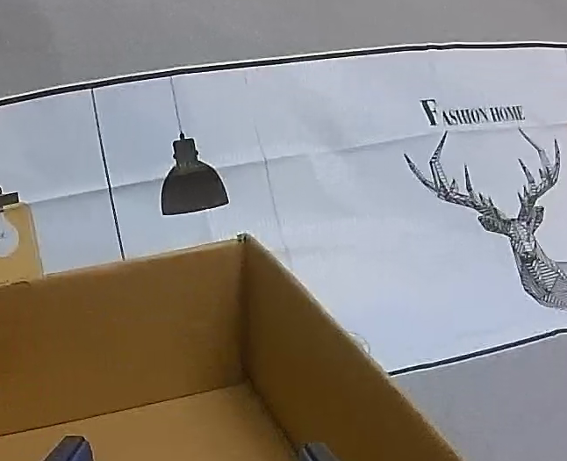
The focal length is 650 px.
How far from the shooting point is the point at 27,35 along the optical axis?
50.9 centimetres

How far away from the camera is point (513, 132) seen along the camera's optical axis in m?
0.639

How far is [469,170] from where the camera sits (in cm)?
61.3

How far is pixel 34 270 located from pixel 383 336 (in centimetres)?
29.1

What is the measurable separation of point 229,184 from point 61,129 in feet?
0.492

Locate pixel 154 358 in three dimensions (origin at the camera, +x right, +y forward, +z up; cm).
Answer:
(-7.7, 38.4, -7.7)

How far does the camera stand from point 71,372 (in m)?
0.365

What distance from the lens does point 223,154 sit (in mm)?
561

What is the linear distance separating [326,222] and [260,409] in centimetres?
22.5

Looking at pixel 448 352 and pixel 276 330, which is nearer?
pixel 276 330

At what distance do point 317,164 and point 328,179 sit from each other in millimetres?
17

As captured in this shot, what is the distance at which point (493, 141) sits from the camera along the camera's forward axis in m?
0.629

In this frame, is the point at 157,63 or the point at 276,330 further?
the point at 157,63

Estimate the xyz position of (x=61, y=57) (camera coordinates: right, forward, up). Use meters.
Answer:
(-0.184, 0.520, 0.150)

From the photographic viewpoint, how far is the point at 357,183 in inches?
23.09

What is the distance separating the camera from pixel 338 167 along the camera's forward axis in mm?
585

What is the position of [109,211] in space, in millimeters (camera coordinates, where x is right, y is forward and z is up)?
(-144, 532, 17)

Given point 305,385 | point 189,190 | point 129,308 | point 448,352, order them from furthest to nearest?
1. point 189,190
2. point 448,352
3. point 129,308
4. point 305,385

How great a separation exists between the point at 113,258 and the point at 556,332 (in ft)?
1.229

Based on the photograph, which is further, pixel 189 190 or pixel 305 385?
pixel 189 190

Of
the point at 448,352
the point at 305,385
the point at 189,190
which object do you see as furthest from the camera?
the point at 189,190

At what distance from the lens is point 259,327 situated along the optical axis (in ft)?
1.248

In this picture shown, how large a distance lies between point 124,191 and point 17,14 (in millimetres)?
181
